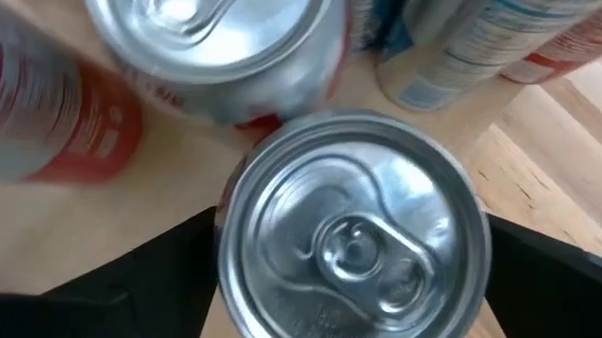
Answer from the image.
- Which is at less depth: the spot at (176, 177) or the spot at (598, 73)?
- the spot at (176, 177)
- distance camera the spot at (87, 243)
- 7.7 inches
- How far does the camera sit from the spot at (412, 216)?
- 3.1 inches
- Could you tell me how far apart the spot at (412, 216) and the spot at (176, 177) really are?
- 6.0 inches
- What depth would a depth sensor at the camera report for the spot at (224, 96)?
- 3.2 inches
- How much distance separates the camera from the spot at (38, 172)?
- 5.5 inches
- What's the camera's distance to the spot at (292, 181)?
- 3.1 inches
